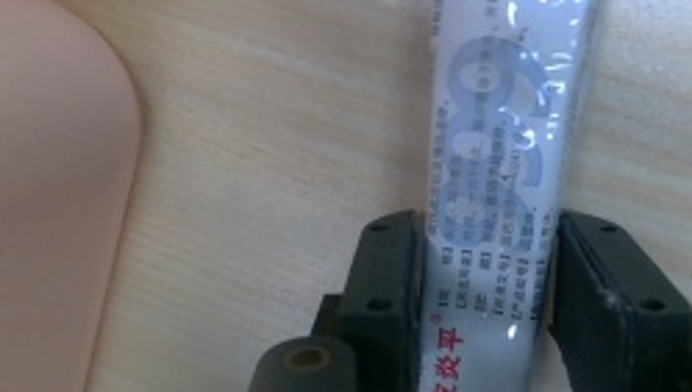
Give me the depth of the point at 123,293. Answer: About 132 mm.
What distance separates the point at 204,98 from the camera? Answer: It's 118 mm away.
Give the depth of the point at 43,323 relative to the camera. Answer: About 110 mm from the camera.
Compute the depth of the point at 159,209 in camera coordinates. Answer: Looks like 125 mm.
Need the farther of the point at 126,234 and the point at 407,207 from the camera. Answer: That would be the point at 126,234.
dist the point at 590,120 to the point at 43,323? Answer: Around 101 mm.
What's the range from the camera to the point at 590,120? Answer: Around 102 mm.
